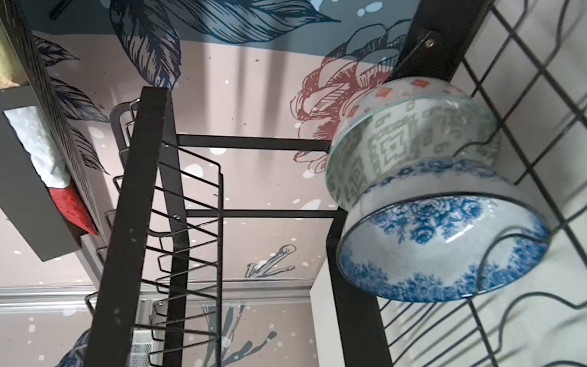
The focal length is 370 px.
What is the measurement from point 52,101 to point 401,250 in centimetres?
31.2

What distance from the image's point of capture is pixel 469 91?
0.894 ft

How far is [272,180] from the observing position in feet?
1.909

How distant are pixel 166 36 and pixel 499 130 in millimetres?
325

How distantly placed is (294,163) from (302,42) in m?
0.186

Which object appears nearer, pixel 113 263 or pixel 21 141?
pixel 113 263

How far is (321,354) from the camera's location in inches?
27.55

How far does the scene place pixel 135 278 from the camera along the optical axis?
172mm

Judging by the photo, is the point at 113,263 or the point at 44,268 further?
the point at 44,268

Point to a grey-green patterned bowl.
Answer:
[397,136]

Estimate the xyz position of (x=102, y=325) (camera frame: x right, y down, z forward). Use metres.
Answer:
(-0.082, 0.057, 0.156)

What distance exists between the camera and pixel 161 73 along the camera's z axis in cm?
42.9

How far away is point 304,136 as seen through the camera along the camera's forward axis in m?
0.518

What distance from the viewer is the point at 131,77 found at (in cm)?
42.9

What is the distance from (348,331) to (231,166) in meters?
0.278

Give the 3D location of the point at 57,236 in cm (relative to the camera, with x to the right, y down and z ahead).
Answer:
(-22.3, 4.8, 34.9)

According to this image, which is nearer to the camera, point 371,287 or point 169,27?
point 371,287

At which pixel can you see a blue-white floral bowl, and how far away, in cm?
(438, 246), 27.5 cm

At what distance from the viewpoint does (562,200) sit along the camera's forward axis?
0.643ft
